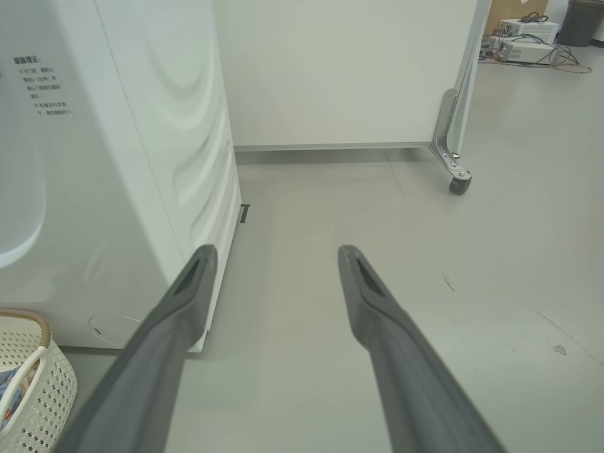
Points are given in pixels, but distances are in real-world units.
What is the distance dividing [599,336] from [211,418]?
66.5cm

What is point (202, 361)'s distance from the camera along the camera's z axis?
0.50m

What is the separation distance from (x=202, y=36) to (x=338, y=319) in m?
0.55

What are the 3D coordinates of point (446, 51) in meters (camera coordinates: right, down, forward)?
(0.379, -0.463, 0.897)

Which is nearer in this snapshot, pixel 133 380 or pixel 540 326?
pixel 133 380

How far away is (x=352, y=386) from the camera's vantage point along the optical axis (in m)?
0.48

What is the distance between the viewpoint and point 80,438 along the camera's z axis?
0.05 metres

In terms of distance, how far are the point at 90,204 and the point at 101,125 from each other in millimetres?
87

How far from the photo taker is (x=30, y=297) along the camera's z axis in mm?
381

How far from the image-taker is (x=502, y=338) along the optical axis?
55.4 cm

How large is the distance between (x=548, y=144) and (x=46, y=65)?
4.777ft

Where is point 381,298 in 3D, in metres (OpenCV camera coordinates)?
(0.023, 0.021, 0.092)

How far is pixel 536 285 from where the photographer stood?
652 millimetres

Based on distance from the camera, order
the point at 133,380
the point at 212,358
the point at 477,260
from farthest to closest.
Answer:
1. the point at 477,260
2. the point at 212,358
3. the point at 133,380

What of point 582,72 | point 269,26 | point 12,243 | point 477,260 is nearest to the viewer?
point 12,243

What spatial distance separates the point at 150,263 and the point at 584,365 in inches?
26.76

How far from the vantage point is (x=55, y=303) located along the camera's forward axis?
390 millimetres

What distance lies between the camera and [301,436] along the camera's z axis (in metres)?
0.42

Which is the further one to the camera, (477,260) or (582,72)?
(582,72)

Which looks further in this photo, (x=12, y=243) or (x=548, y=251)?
(x=548, y=251)

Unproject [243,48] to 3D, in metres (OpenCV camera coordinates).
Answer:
(-0.165, -0.489, 0.869)

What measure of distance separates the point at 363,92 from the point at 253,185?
0.42 meters

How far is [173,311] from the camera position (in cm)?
7.6
